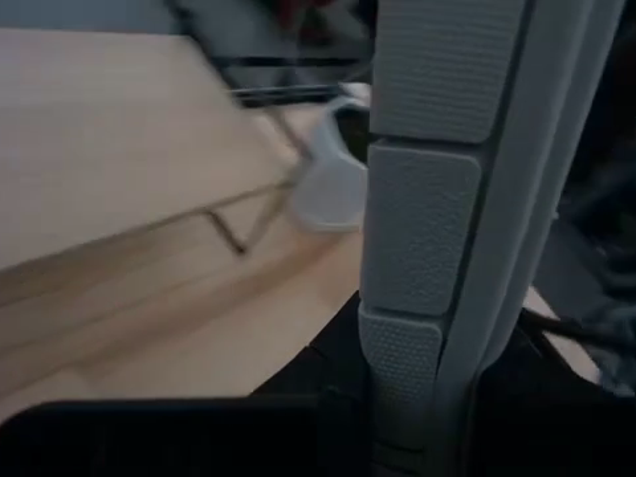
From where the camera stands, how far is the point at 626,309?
1.85m

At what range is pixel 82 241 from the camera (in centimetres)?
29.5

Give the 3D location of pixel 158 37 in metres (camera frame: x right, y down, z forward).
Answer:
(-0.160, -0.202, 0.451)

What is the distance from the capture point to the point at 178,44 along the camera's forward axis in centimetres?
46.1

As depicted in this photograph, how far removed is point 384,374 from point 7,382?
1.297ft

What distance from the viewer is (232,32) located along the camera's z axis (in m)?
2.57

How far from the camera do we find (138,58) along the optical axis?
419 mm

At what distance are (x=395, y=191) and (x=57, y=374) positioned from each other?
408 mm

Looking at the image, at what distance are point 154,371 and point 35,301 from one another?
0.12 meters

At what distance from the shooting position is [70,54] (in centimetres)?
38.1

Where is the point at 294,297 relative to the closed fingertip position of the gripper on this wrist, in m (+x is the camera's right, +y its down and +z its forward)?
(-0.049, 0.054, 0.435)

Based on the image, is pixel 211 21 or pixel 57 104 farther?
pixel 211 21

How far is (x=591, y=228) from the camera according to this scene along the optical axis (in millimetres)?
2732

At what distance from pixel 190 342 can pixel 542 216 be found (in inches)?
17.10

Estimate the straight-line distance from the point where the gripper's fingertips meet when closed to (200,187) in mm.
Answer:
294

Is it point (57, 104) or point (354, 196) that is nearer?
point (57, 104)

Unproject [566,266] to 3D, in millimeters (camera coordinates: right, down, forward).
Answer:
(1604, 184, 2609)

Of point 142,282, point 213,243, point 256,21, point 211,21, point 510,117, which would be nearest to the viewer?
point 510,117

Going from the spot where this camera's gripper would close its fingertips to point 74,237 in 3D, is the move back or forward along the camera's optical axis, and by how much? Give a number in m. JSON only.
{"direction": "forward", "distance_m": 0.186}

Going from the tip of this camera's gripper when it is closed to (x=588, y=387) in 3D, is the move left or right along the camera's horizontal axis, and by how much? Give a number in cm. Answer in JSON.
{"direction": "right", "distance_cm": 1.7}

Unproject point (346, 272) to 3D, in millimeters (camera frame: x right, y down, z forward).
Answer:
(42, 49, 613)

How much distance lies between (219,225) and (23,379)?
25.1cm

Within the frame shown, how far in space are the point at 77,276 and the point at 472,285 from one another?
1.470 feet

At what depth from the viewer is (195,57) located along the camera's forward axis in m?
0.46

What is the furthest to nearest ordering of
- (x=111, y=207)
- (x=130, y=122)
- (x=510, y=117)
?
1. (x=130, y=122)
2. (x=111, y=207)
3. (x=510, y=117)

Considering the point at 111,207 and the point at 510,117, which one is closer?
the point at 510,117

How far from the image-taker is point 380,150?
0.200 ft
